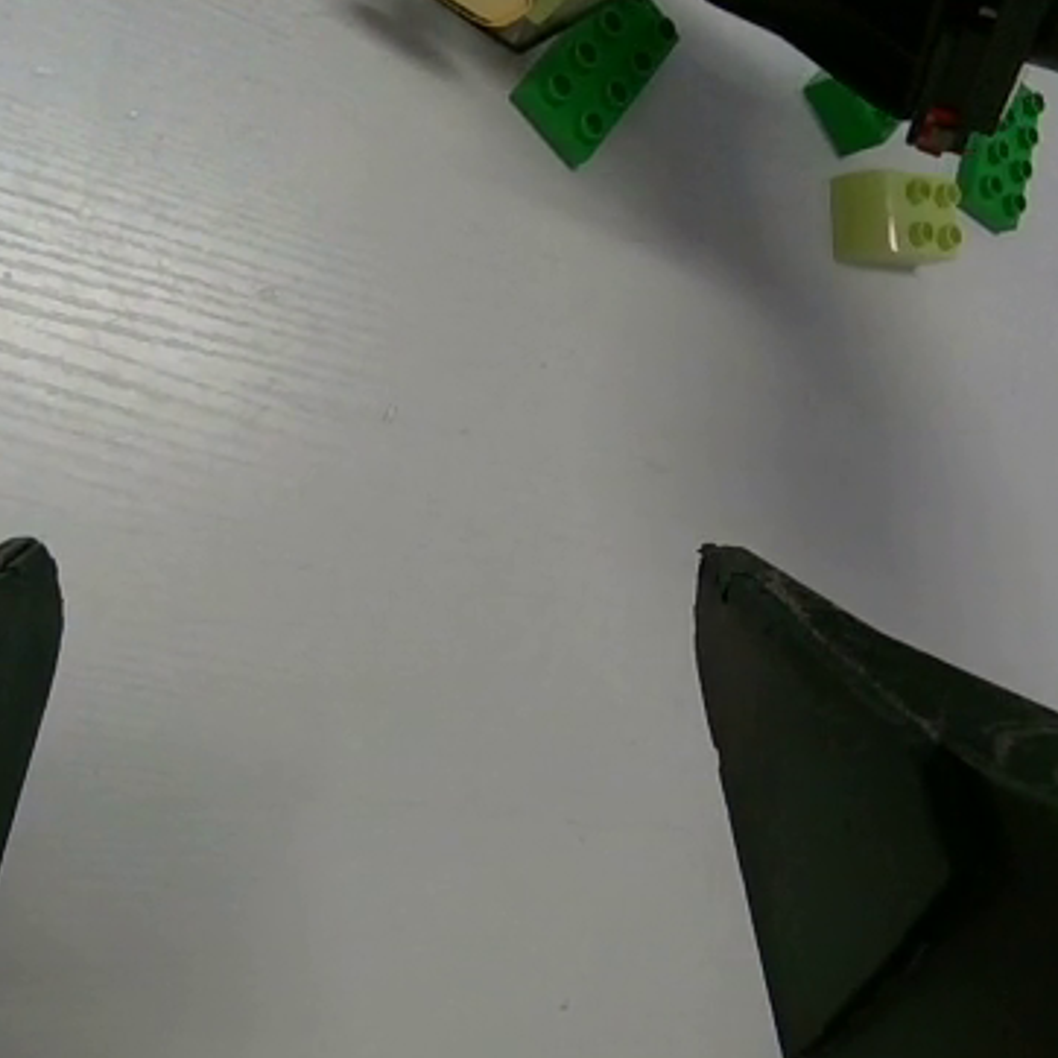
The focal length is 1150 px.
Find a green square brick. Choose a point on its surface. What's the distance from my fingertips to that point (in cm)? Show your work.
Where the fingertips would meet: pixel (371, 570), depth ~ 14.9 cm
Green square brick: pixel (892, 217), depth ~ 42.2 cm
Forward = object depth - fingertip depth = 42.2 - 14.9 = 27.3 cm
Right of the fingertips ~ 18.3 cm
Down from the fingertips ~ -9.9 cm
Straight-line distance = sqrt(forward**2 + right**2 + down**2) = sqrt(27.3**2 + 18.3**2 + (-9.9)**2) = 34.3 cm
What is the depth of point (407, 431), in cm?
33.9
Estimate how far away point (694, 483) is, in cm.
39.2
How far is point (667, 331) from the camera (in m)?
0.390
